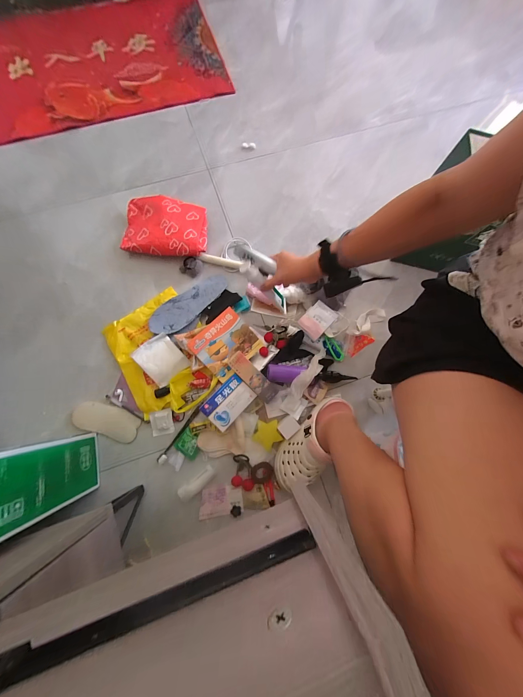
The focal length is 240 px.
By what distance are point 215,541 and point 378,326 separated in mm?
661

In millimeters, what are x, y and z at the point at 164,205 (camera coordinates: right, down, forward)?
(-293, -435, 741)

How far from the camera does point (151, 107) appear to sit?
923mm

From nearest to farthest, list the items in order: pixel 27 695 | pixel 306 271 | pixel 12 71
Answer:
pixel 27 695 < pixel 306 271 < pixel 12 71

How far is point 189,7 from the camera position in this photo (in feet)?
3.46

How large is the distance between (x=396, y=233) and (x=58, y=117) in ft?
4.12

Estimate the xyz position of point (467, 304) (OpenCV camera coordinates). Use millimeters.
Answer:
(259, -56, 307)

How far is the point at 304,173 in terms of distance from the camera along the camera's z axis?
2.758 ft

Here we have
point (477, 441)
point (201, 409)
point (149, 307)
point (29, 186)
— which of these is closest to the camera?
point (477, 441)

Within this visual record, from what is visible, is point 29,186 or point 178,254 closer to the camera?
point 178,254

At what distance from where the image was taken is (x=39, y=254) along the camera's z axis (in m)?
0.72

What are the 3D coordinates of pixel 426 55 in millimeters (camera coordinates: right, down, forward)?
(673, -1194, 992)

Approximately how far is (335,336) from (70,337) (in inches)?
28.78

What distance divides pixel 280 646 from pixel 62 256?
38.75 inches

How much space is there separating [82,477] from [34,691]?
49.3 cm

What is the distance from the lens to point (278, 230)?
784mm

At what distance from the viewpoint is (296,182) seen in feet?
2.75

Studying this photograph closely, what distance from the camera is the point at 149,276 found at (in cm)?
75.5

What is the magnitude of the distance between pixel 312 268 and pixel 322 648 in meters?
0.48

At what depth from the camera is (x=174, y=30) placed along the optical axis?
39.58 inches

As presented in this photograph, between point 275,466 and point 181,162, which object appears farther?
point 181,162

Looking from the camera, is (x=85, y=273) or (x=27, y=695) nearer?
(x=27, y=695)

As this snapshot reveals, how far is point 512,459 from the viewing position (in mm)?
225
